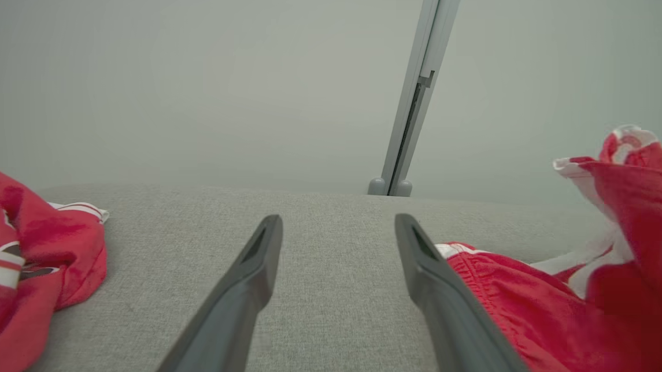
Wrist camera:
The direct distance between the surface at column 420, row 8 and the surface at column 396, row 193 works out to 16.3 in.
Between the surface at column 420, row 8 and the surface at column 396, row 193, the one that comes first in depth is the surface at column 420, row 8.
Comparing the surface at column 655, row 58 and the surface at column 506, row 296, the more distant object is the surface at column 655, row 58.
The surface at column 516, row 56 lies at roughly 23.8 in from the camera.
The camera sees the surface at column 87, row 104 at a depth of 23.3 in.
As far as I can tell, the surface at column 126, row 352 is 6.6 in from the camera.
distance from the surface at column 506, row 296 to the surface at column 126, row 352 is roughly 9.6 in
